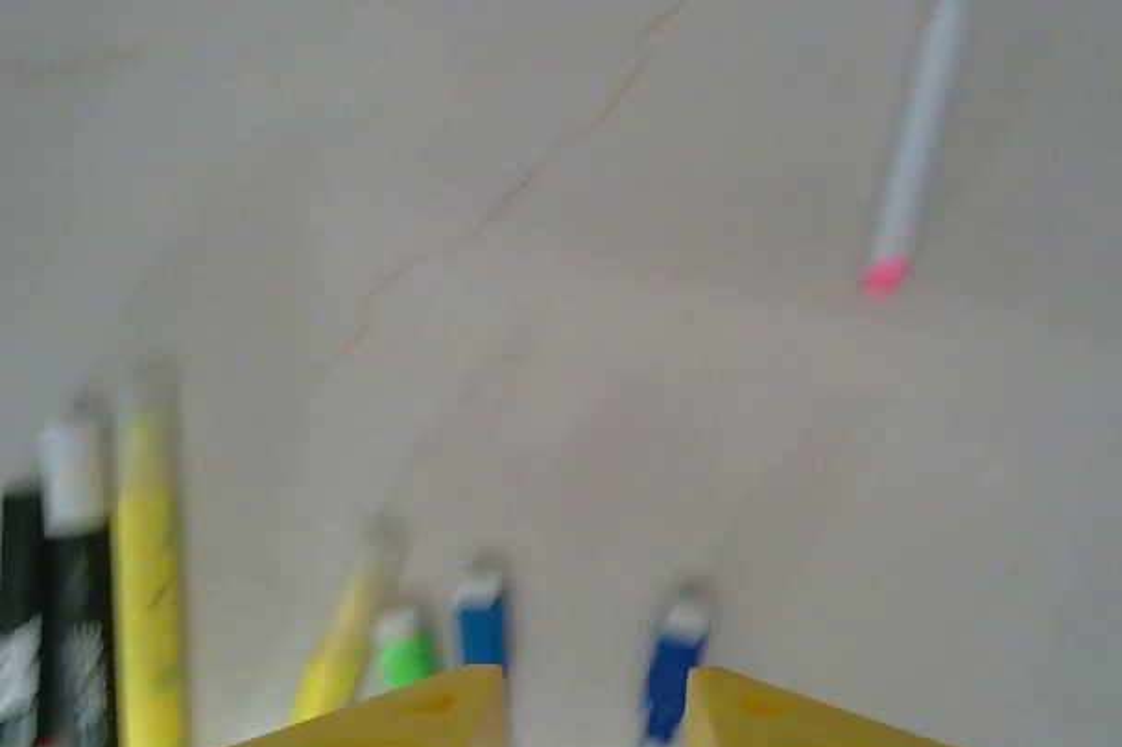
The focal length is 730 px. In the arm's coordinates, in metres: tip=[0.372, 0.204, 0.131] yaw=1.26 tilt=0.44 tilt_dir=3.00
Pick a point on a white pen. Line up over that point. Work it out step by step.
White pen: at (936, 65)
Going straight down, the gripper lands at: (626, 548)
Offset right in the picture ≈ 0.080 m
Offset up in the picture ≈ 0.131 m
Picture right, in the arm's axes = (cos(yaw), sin(yaw)) = (cos(1.26), sin(1.26)) = (0.306, 0.952)
Picture up, in the arm's axes = (-sin(yaw), cos(yaw)) = (-0.952, 0.306)
Move = offset right × picture right + offset up × picture up = 0.080 × (0.306, 0.952) + 0.131 × (-0.952, 0.306) = (-0.100, 0.116) m
Goal = tip + move = (0.372, 0.204) + (-0.100, 0.116) = (0.272, 0.320) m
Length of the move = √((-0.100)² + 0.116²) = 0.153 m
Lined up to begin with (within 0.02 m)? 0.153 ≥ 0.02, so no
